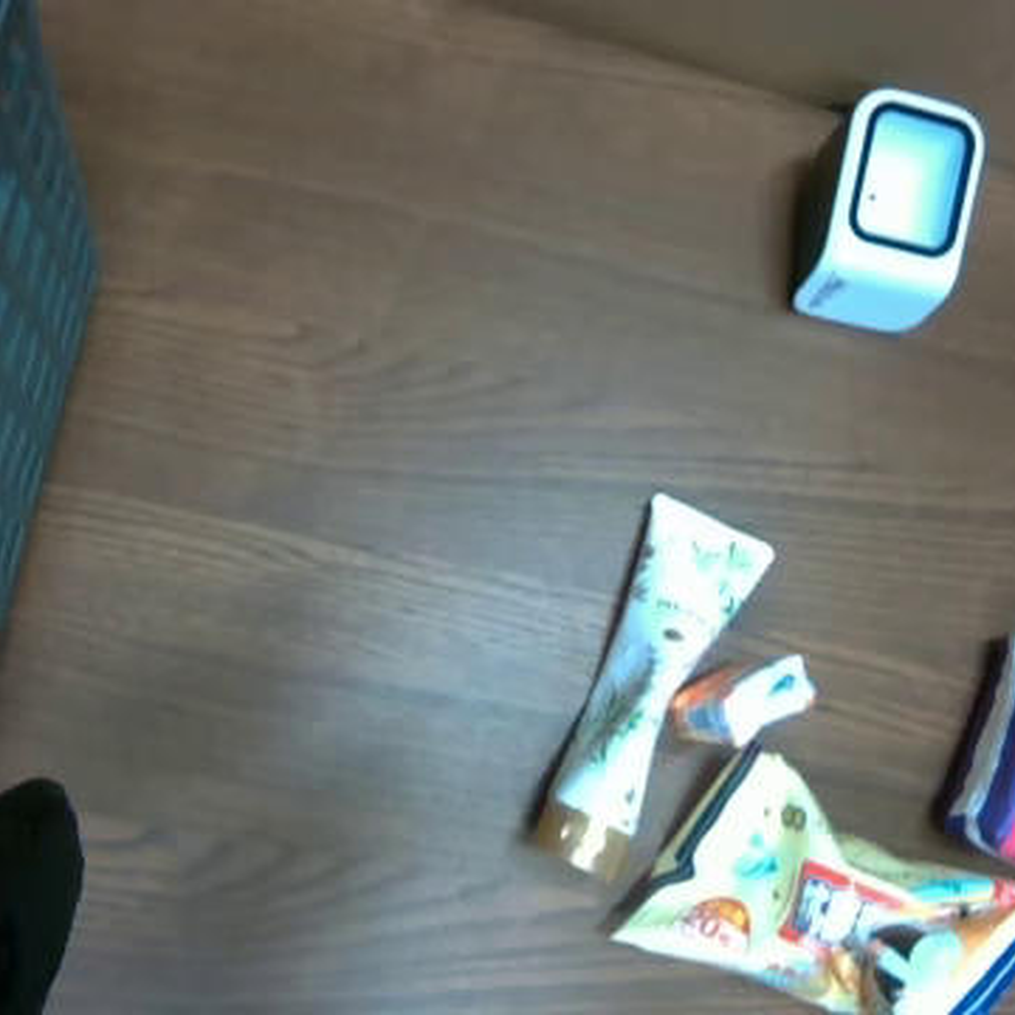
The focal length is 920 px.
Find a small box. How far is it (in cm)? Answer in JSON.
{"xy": [897, 164], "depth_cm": 54.9}
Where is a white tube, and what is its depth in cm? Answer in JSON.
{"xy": [703, 562], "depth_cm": 52.5}
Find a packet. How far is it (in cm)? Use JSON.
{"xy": [872, 931], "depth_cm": 46.9}
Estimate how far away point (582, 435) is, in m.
0.56
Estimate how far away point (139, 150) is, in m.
0.54
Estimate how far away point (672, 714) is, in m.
0.52
